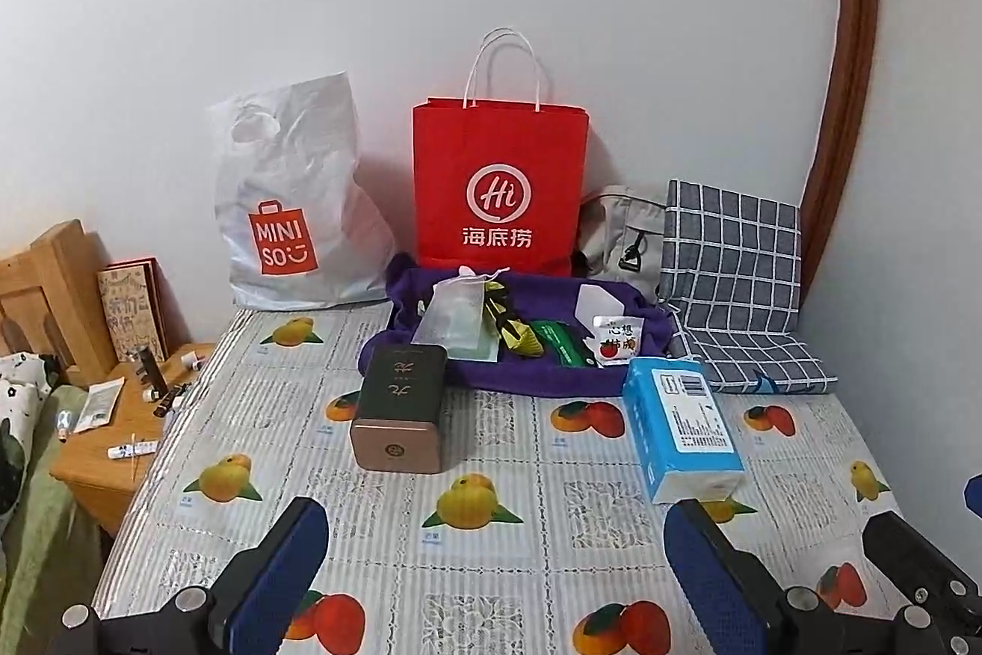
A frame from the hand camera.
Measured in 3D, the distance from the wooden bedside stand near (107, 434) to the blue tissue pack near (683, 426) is 36 in.
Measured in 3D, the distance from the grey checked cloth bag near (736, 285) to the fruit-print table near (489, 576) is 21 in.
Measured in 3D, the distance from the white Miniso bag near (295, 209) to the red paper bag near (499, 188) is 10 in.
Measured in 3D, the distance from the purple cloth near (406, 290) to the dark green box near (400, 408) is 10 in.
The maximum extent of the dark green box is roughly 5 in.
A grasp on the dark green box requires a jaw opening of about 3 in.
